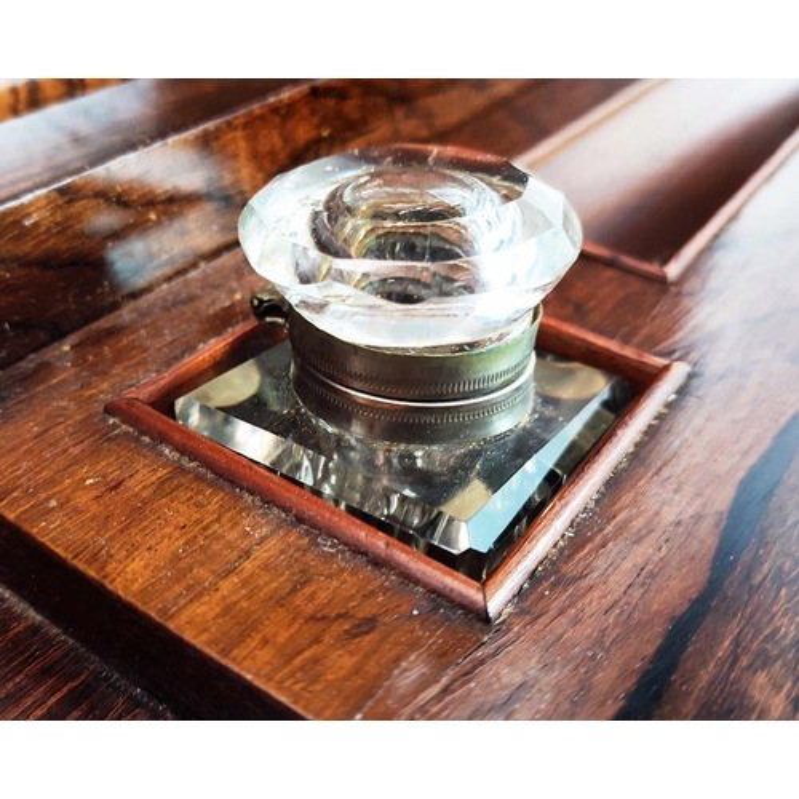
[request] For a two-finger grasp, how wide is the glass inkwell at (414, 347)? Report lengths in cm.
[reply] 5.8 centimeters.
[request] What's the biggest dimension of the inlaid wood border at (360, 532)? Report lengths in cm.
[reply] 6.8 centimeters.
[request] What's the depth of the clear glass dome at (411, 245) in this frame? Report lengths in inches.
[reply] 7.5 inches.
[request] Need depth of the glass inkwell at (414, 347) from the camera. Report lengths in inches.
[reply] 7.1 inches.
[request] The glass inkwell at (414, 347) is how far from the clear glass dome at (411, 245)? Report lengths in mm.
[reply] 18 millimeters.
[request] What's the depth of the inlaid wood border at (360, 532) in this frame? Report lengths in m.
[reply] 0.173 meters.
